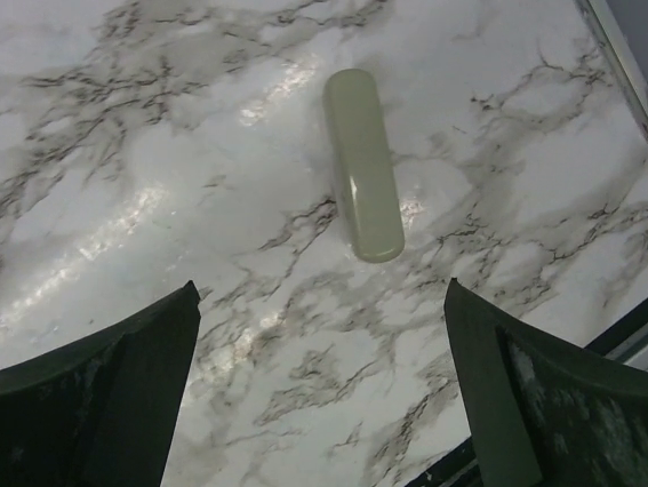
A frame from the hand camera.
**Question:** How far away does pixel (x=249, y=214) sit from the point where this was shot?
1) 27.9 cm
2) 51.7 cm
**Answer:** 1

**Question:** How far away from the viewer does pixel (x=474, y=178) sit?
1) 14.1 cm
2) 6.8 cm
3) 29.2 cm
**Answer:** 3

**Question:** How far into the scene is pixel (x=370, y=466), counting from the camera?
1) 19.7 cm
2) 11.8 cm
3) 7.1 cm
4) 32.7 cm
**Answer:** 4

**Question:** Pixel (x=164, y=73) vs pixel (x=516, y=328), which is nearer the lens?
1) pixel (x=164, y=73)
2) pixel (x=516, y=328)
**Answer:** 2

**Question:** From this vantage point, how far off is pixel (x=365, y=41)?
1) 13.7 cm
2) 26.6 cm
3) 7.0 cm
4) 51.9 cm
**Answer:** 2

